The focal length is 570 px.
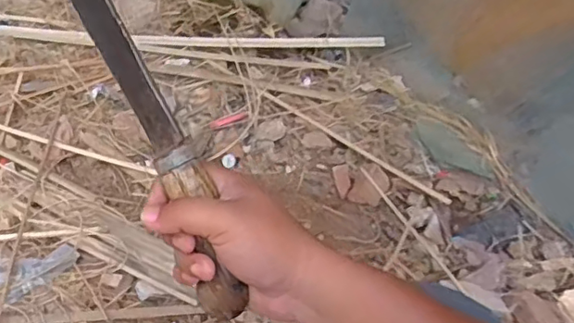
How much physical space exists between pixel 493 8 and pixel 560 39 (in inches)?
4.83

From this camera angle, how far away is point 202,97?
1.25 metres

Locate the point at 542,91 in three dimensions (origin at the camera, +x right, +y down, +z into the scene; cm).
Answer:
(46.7, -13.5, 129.7)

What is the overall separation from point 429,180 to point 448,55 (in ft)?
0.91

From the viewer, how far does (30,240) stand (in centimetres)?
92.4

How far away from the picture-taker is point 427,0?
128.1cm

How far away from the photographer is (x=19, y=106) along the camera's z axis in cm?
113.6

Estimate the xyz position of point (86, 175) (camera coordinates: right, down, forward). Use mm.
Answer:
(-399, 27, 1083)

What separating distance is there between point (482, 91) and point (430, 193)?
28.8 cm

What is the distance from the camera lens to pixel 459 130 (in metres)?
1.28

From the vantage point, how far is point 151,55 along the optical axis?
1274 mm

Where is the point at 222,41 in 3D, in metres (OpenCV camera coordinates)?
(-0.157, -0.277, 1.337)

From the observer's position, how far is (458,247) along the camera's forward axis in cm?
110.9

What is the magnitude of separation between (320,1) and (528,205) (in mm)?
671

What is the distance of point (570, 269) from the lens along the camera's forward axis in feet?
3.59

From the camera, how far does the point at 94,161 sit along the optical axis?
1.09 meters
